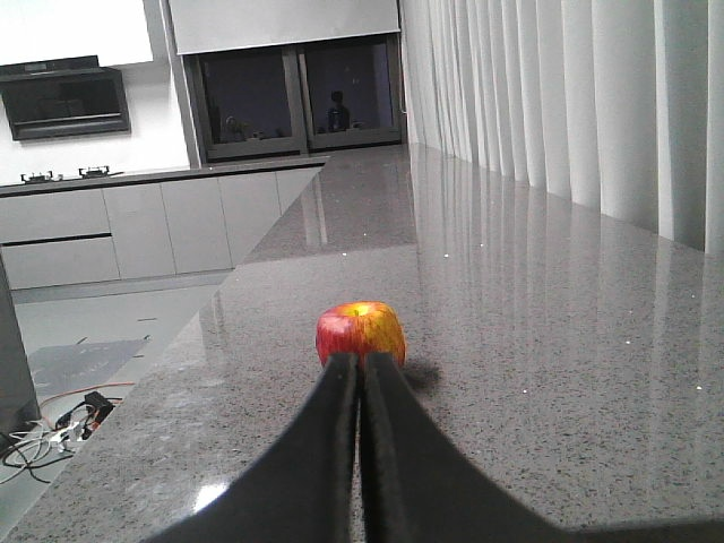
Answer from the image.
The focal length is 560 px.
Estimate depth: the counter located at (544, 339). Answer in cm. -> 51.4
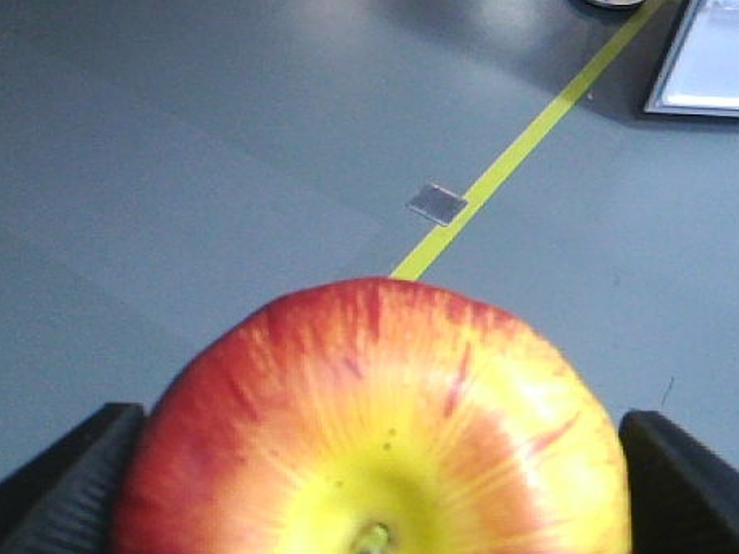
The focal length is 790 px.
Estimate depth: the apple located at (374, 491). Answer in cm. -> 10.3
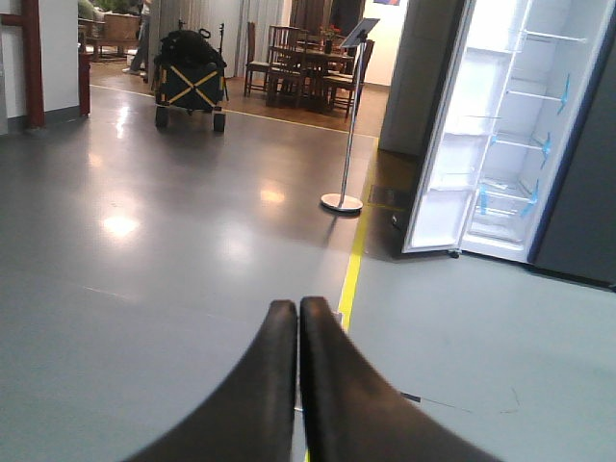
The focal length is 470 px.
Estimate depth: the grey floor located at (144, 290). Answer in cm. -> 183.2
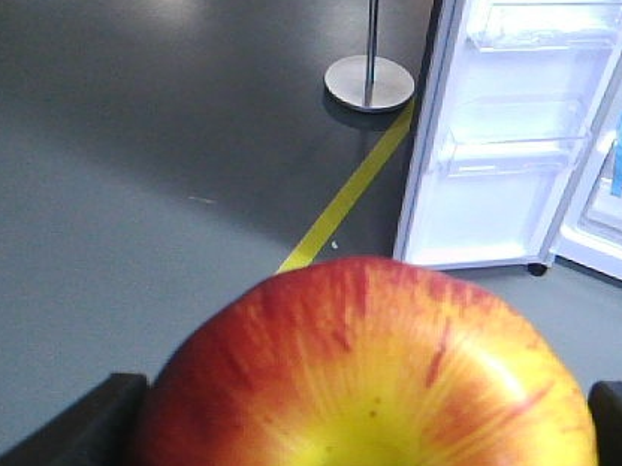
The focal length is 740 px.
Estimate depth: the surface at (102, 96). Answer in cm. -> 215.4
